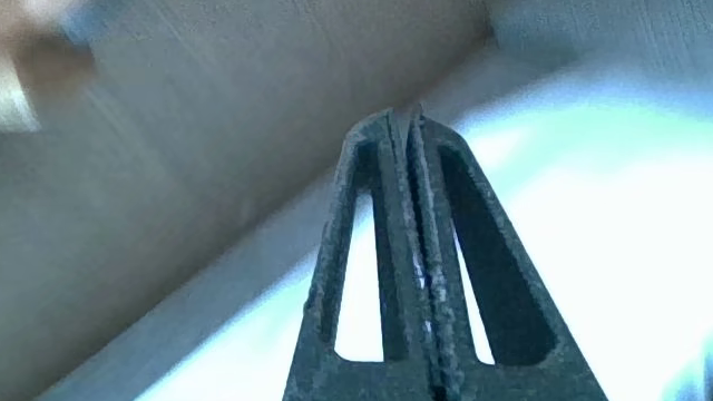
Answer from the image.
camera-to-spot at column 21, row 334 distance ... 812 millimetres
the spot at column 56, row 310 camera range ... 824 millimetres
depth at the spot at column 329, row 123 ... 846 millimetres
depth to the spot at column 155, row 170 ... 817 millimetres
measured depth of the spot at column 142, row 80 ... 791 millimetres
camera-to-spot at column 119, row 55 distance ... 780 millimetres
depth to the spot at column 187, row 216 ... 836 millimetres
